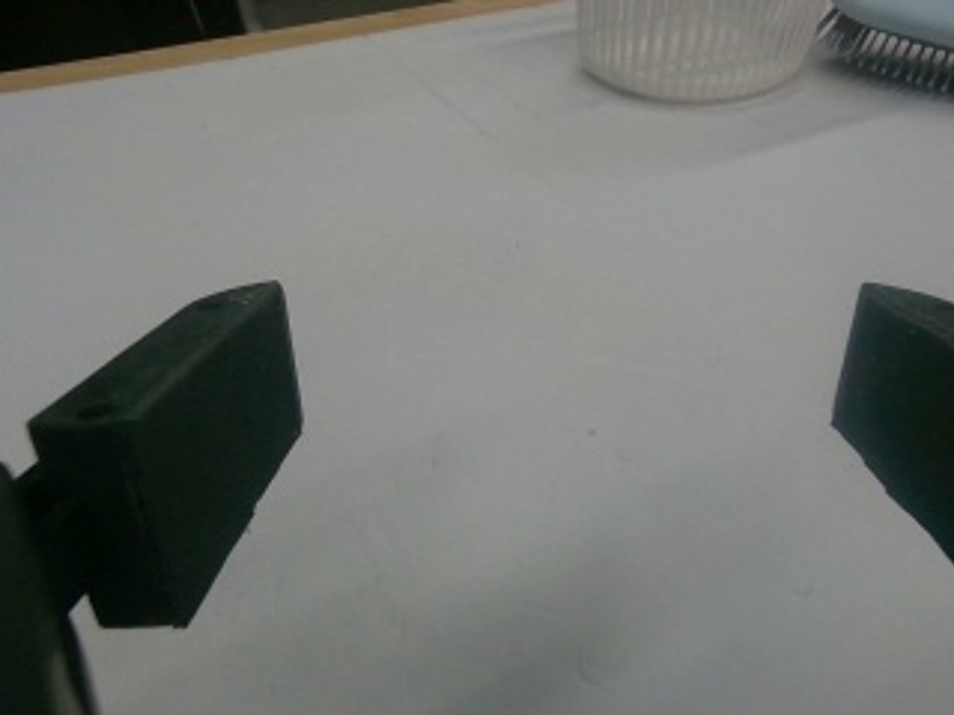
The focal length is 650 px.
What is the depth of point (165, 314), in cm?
20.0
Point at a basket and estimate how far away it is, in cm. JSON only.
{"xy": [693, 46], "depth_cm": 30.0}
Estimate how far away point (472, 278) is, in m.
0.218
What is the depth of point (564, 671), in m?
0.126
